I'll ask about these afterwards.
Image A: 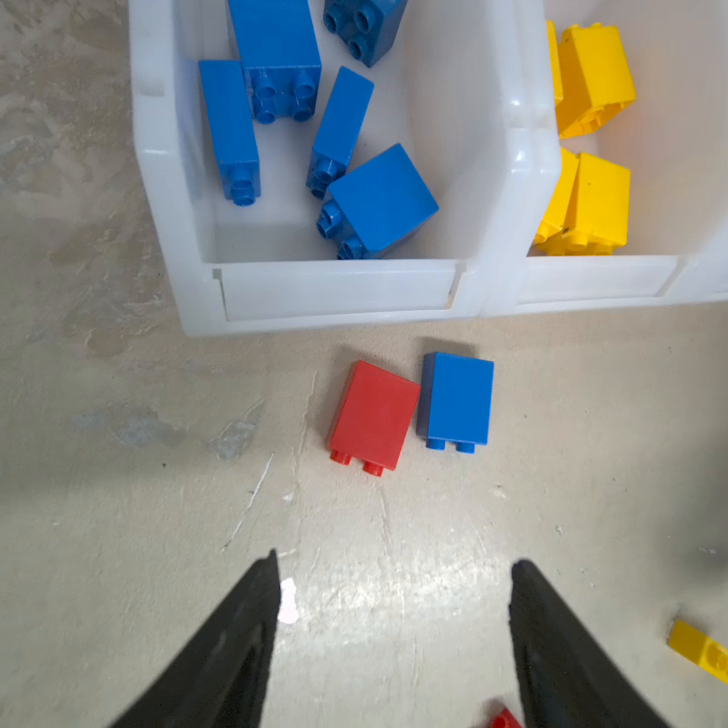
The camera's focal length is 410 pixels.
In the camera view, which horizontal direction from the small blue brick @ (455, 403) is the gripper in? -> Left.
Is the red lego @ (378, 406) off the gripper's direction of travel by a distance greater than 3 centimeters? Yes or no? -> No.
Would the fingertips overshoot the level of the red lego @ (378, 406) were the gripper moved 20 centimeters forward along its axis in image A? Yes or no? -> Yes.
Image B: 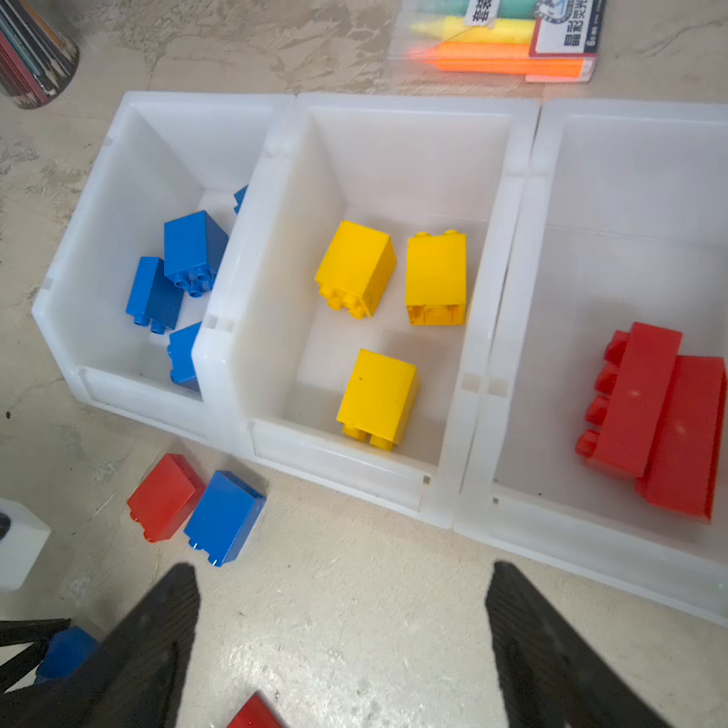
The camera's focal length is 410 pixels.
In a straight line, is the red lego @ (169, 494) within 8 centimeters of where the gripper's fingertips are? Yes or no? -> No.
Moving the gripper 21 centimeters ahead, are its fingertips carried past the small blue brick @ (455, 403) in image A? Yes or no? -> Yes.
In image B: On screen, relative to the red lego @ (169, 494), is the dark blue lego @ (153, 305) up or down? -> Up.
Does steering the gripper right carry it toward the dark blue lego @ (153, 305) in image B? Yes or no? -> No.
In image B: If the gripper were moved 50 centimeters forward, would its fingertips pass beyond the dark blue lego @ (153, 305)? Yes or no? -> Yes.
